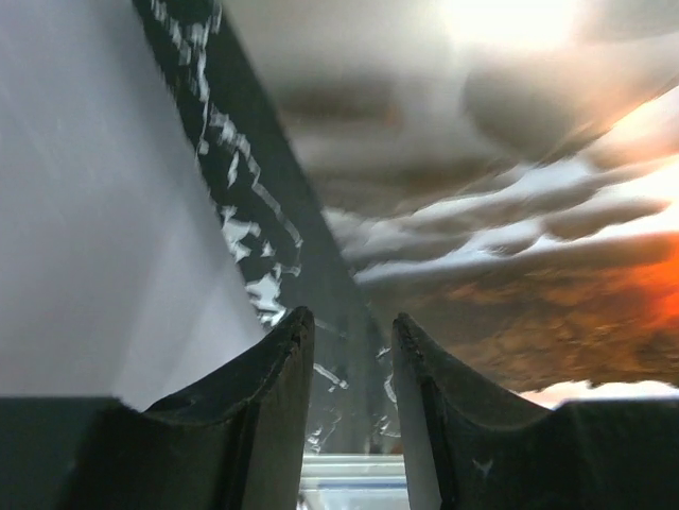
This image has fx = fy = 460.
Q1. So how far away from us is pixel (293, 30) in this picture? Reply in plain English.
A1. 11.7 centimetres from the camera.

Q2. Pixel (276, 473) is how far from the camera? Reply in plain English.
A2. Depth: 8.1 centimetres.

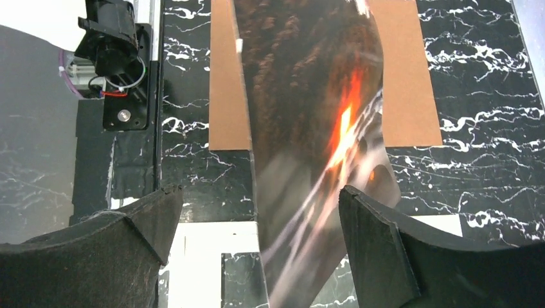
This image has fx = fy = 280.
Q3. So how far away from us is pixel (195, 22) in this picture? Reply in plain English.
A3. 50.6 centimetres from the camera.

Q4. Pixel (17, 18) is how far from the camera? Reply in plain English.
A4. Depth: 29.4 centimetres.

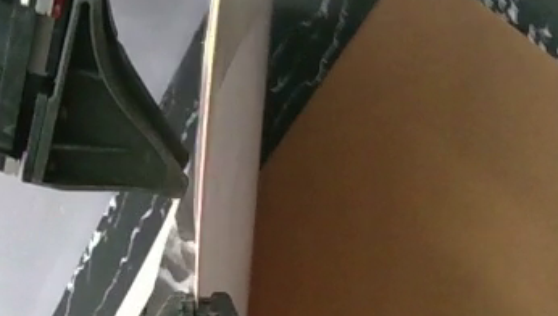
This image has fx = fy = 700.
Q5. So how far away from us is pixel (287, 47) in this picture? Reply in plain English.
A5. 40.6 centimetres from the camera.

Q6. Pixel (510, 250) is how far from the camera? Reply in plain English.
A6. Depth: 25.7 centimetres.

